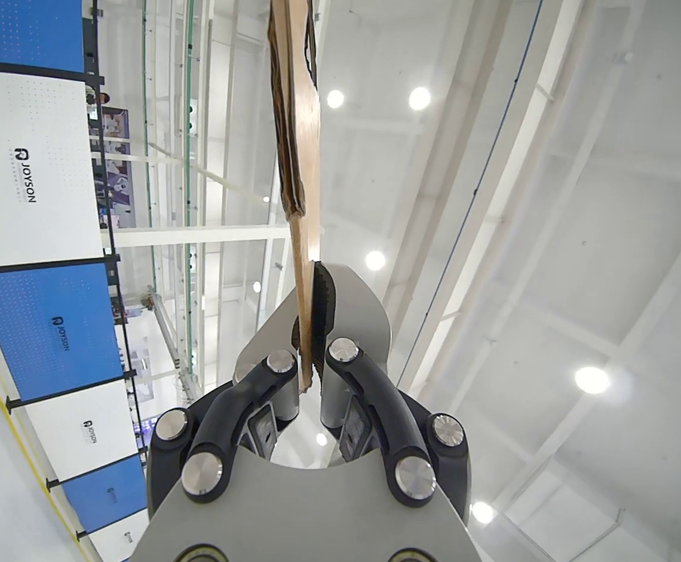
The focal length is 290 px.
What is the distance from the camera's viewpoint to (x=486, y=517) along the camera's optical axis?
4017mm

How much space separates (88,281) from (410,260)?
11.391ft

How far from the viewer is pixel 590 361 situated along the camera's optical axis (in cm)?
314.8

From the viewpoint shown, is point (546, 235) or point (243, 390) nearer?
point (243, 390)

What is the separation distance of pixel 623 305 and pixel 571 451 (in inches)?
73.85

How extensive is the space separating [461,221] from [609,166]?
142.0 centimetres

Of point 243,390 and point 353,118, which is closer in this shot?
point 243,390

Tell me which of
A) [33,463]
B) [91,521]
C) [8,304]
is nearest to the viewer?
[8,304]

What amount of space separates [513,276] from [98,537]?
6.03 m

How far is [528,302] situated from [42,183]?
15.813 feet

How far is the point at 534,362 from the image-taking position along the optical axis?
3578 millimetres

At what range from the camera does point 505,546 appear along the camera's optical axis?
384.3 centimetres

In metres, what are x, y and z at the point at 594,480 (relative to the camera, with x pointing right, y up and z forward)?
(2.889, -2.267, 3.231)

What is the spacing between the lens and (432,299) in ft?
13.51

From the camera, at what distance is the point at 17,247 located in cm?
194.6

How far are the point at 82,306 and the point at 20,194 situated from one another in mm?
1032

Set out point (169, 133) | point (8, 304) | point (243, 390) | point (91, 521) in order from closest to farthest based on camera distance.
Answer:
point (243, 390) < point (8, 304) < point (91, 521) < point (169, 133)

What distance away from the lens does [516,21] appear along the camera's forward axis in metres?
2.52

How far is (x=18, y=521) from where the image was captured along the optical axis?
1982 millimetres

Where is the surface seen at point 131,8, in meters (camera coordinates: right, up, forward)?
(-2.636, 3.449, 3.204)

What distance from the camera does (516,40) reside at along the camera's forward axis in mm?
2565

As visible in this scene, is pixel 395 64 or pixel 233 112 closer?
pixel 395 64

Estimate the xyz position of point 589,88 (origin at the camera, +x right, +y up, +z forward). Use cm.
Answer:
(222.7, 171.3, 251.9)
